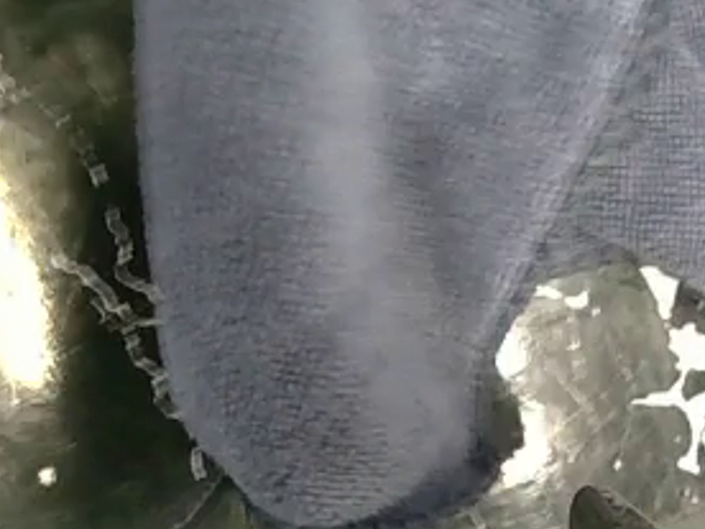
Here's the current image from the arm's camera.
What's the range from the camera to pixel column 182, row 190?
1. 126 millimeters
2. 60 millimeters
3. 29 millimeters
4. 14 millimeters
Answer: 1
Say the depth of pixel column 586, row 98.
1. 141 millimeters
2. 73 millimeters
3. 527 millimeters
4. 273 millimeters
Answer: 1
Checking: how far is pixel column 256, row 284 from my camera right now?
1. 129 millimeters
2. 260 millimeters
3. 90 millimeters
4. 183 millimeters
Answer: 1
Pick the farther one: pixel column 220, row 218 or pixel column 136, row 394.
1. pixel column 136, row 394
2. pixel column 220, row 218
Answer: 1
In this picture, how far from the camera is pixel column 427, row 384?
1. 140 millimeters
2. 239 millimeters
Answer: 1
